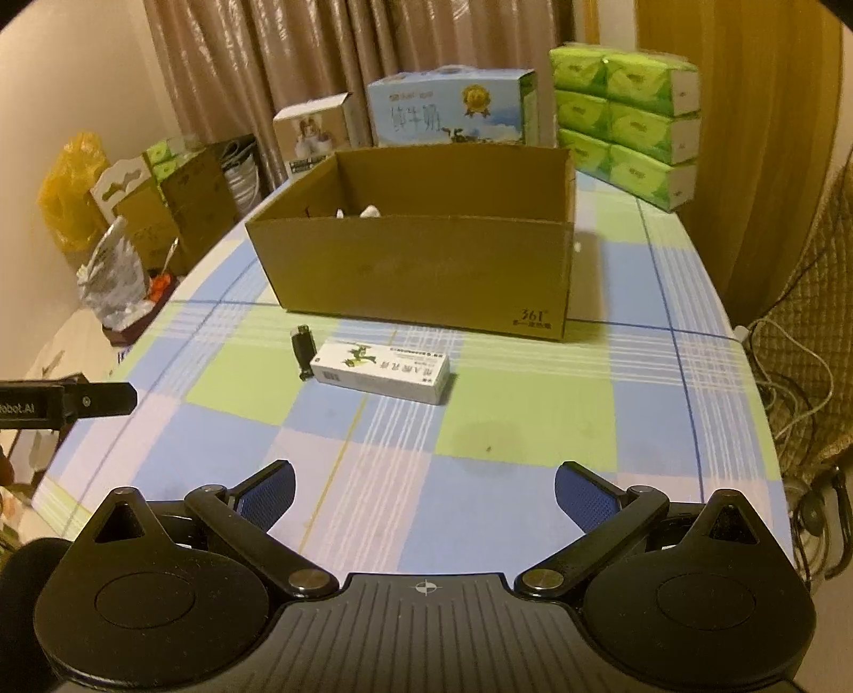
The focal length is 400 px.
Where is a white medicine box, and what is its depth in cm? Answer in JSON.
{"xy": [381, 372], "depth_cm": 35.0}
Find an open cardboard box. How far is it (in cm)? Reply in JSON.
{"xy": [427, 267], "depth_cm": 35.9}
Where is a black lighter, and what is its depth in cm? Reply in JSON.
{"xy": [304, 355], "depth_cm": 40.8}
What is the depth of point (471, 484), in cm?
29.4
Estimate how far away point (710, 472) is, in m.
0.258
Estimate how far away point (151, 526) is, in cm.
6.1
